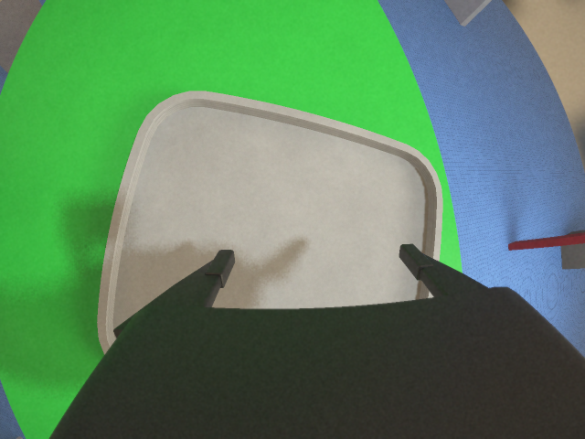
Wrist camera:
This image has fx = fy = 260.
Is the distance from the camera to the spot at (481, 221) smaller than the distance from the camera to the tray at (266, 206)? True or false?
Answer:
False
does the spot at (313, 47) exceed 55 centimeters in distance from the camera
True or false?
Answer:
False
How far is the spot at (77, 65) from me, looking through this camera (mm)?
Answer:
Roughly 176 millimeters.
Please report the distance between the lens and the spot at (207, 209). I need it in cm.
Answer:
18.5 centimeters from the camera.
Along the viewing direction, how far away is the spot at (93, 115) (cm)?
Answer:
Maybe 17.6 centimeters.
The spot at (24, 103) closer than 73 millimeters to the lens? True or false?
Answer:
False
